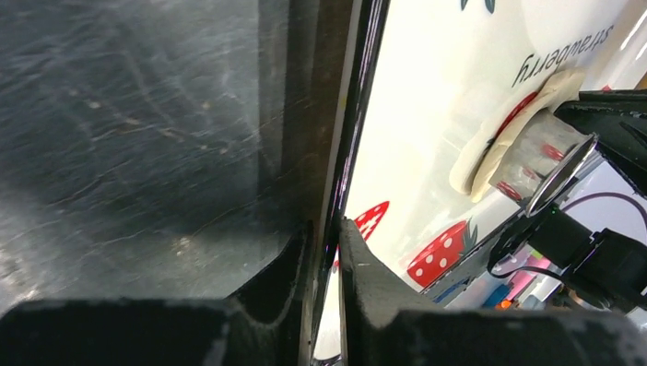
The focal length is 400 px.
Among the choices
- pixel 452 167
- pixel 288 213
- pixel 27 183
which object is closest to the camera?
pixel 27 183

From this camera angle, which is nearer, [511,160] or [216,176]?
[216,176]

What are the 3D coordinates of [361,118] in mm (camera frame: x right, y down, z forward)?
(12, -20, 121)

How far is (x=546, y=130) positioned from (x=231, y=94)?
0.655 ft

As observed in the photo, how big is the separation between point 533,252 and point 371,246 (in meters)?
0.447

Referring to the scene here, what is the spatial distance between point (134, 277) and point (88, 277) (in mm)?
12

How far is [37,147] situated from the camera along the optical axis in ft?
0.232

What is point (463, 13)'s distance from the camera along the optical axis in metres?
0.125

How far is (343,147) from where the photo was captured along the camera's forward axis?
0.120 m

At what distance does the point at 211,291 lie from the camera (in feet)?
0.449

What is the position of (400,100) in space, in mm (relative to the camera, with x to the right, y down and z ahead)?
(26, -28, 134)

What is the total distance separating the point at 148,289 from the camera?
0.375 ft

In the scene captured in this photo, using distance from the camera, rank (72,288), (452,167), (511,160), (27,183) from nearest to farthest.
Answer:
(27,183)
(72,288)
(452,167)
(511,160)

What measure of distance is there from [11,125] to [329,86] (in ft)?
0.232

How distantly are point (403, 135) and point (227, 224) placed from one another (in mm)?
73

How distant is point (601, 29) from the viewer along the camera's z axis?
226 mm

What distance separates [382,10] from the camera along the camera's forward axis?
0.328 feet

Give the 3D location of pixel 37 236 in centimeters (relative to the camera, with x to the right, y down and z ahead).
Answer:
(-5.8, 1.1, 8.1)

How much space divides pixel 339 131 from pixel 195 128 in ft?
0.145

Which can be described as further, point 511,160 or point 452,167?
point 511,160

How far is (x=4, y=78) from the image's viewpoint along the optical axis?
61 millimetres

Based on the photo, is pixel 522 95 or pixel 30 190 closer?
pixel 30 190

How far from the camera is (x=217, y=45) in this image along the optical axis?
3.16 inches
